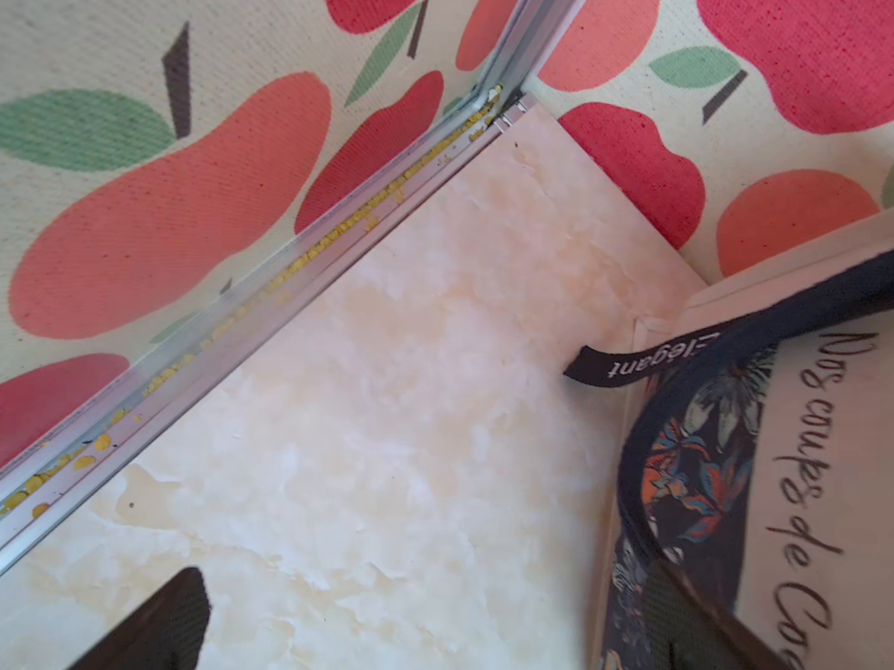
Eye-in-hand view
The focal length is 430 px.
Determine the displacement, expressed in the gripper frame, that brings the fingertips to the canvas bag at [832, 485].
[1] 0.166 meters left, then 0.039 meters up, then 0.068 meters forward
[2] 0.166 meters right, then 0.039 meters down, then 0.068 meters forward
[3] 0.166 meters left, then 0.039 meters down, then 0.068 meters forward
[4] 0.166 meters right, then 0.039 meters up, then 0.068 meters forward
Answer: 2
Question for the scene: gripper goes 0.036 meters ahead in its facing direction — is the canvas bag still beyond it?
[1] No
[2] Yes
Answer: 2
